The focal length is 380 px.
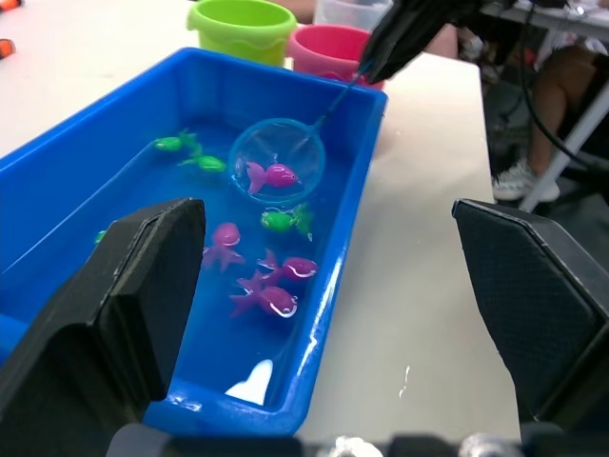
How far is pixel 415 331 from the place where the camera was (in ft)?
0.76

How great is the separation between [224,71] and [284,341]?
24.6 centimetres

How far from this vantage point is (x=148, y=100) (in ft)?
0.96

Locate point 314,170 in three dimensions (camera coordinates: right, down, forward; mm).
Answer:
(11, -44, 295)

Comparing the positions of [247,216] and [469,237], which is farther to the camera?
[247,216]

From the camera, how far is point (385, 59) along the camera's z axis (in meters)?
0.28

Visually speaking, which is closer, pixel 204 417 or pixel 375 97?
pixel 204 417

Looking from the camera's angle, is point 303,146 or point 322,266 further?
point 303,146

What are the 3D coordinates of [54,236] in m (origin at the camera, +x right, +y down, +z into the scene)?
(-0.155, 0.006, 0.233)

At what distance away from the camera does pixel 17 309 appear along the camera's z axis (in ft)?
0.66

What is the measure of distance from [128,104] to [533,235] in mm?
276

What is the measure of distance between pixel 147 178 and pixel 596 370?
29.2 centimetres

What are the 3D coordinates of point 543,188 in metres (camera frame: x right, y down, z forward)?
(0.779, -0.121, 1.168)

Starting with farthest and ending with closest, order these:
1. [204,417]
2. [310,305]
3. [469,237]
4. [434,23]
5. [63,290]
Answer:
[434,23]
[310,305]
[204,417]
[469,237]
[63,290]

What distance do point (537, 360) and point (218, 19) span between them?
0.41m

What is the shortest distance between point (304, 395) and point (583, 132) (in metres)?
1.23

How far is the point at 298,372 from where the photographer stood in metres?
0.15

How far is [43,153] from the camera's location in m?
0.21

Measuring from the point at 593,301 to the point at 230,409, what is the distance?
0.386ft

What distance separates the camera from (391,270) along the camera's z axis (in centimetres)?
26.2

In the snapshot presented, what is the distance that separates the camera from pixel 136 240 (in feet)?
0.22

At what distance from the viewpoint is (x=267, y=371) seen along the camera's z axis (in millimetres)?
194

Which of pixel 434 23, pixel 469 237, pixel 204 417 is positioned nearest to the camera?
pixel 469 237
